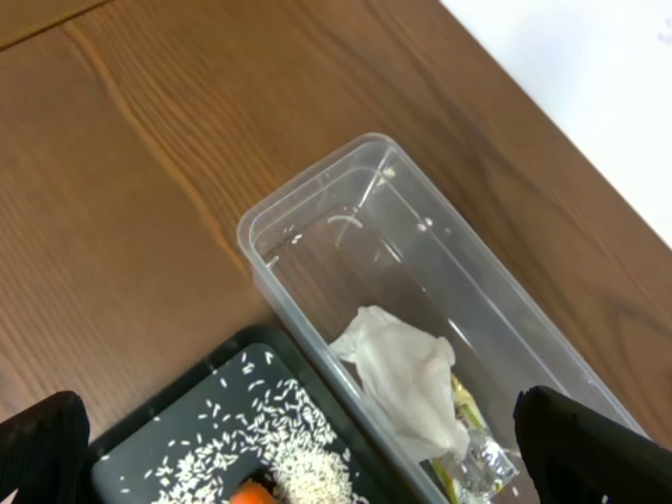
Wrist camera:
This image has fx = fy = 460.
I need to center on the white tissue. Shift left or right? Right
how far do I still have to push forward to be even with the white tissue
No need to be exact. Around 203 millimeters
